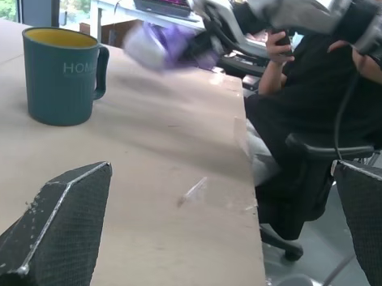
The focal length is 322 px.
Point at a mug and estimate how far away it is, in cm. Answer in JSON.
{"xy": [62, 75], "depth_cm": 33.4}
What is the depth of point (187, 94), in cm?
54.5
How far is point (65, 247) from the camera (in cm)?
6.8
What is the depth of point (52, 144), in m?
0.33
